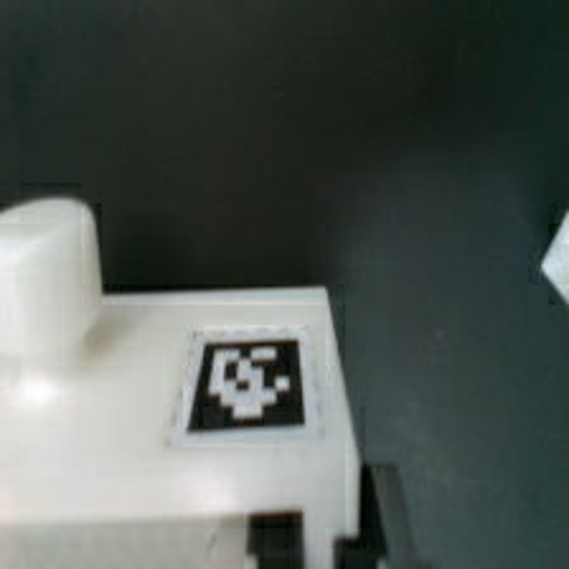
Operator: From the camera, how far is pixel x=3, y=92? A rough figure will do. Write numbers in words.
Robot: Ten centimetres
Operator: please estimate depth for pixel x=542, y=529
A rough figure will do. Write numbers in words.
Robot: Twelve centimetres
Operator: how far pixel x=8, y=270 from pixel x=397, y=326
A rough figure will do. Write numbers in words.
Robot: Nine centimetres
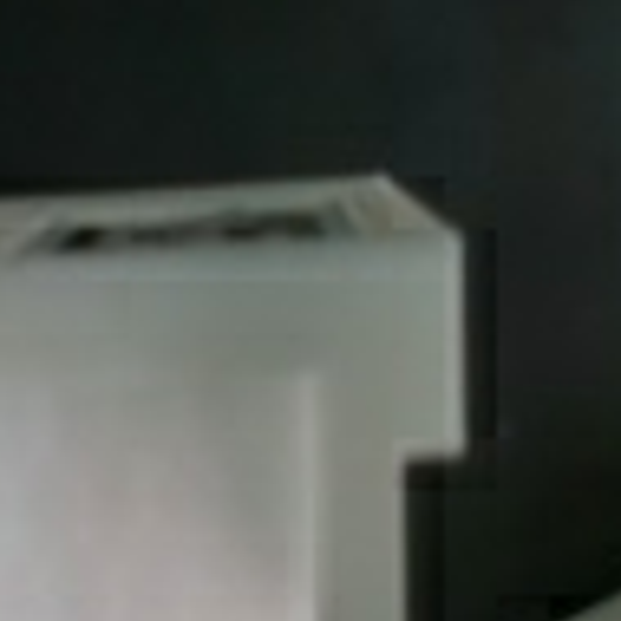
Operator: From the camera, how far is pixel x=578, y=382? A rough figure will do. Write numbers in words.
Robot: Seventeen centimetres
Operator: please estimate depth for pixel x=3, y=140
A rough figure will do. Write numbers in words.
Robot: Fifteen centimetres
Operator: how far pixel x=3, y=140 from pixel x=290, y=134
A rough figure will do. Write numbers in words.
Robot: Four centimetres
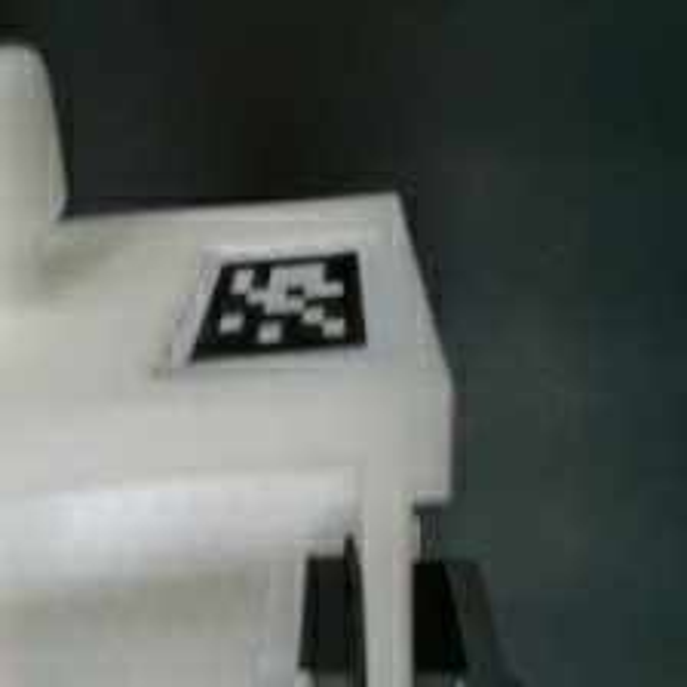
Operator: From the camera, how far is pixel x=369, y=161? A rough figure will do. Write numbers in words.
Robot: Thirteen centimetres
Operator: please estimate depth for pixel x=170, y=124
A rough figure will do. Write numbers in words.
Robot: Thirteen centimetres
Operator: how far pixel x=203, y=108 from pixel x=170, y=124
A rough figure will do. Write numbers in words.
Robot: One centimetre
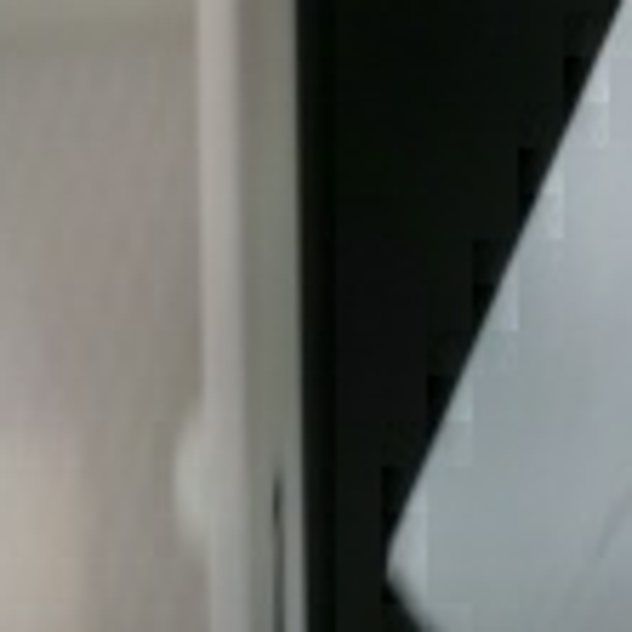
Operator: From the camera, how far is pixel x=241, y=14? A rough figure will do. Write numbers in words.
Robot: Nine centimetres
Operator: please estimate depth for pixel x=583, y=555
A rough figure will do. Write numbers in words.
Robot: Seventeen centimetres
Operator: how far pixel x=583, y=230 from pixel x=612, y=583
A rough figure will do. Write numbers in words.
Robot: Four centimetres
